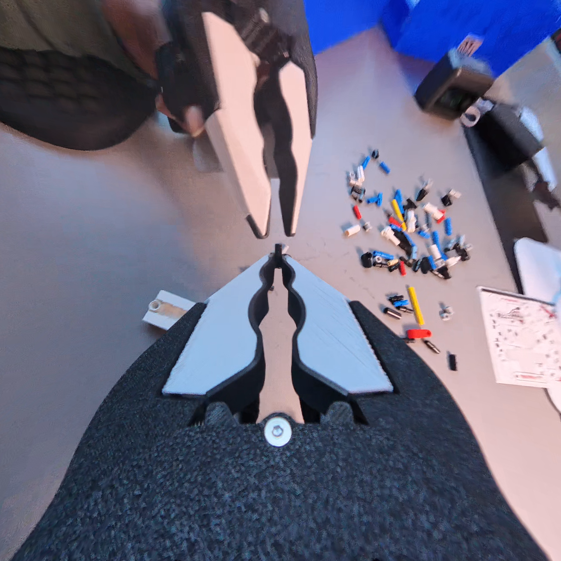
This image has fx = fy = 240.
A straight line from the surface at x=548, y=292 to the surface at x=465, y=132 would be 27 centimetres long.
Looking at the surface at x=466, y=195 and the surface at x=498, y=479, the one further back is the surface at x=466, y=195.
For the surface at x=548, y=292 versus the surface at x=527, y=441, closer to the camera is the surface at x=527, y=441.
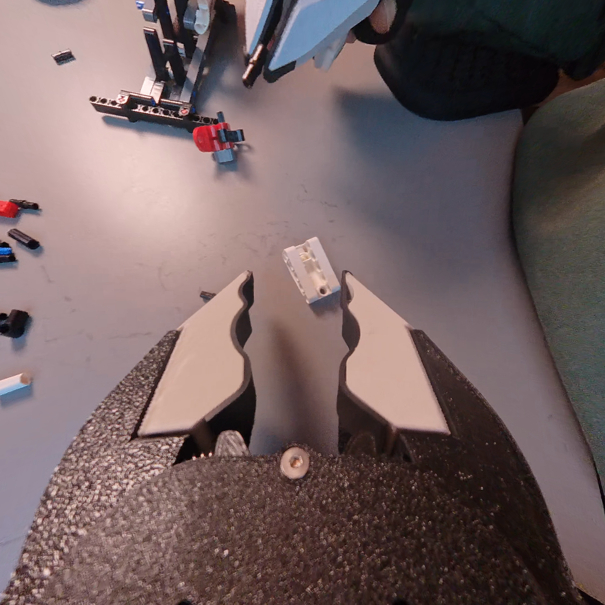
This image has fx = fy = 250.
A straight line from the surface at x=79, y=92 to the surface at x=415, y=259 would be 31 centimetres long.
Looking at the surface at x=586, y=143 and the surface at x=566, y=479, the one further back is the surface at x=586, y=143.
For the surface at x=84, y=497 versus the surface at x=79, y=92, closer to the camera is the surface at x=84, y=497.
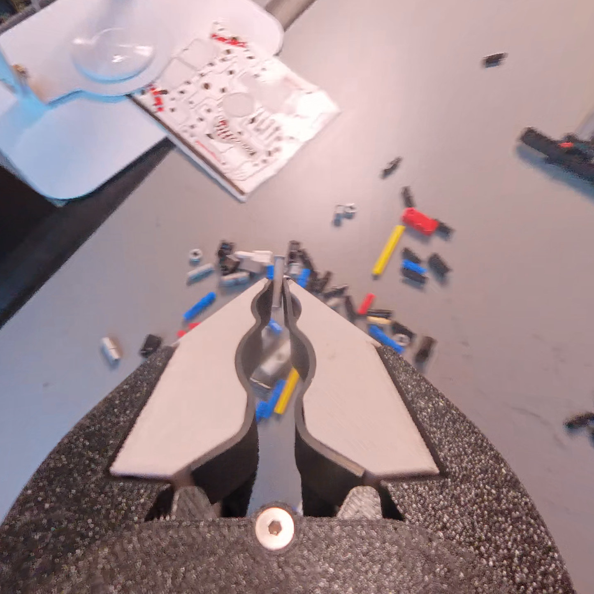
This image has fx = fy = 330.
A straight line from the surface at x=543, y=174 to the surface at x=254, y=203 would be 21 centimetres long.
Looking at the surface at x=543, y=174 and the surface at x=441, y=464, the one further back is the surface at x=543, y=174.
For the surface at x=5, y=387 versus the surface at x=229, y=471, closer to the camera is the surface at x=229, y=471.
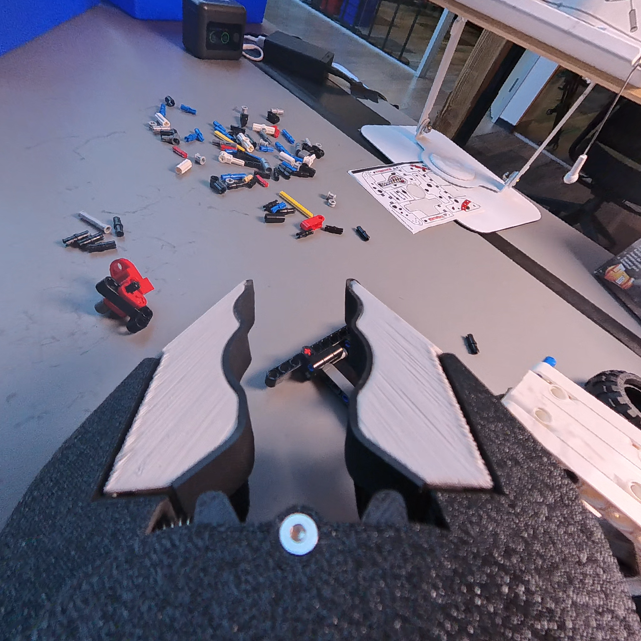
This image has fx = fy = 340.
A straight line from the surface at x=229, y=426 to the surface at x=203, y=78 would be 49 centimetres long.
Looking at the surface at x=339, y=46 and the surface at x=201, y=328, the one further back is the surface at x=339, y=46.
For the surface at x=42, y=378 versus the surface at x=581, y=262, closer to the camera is the surface at x=42, y=378.
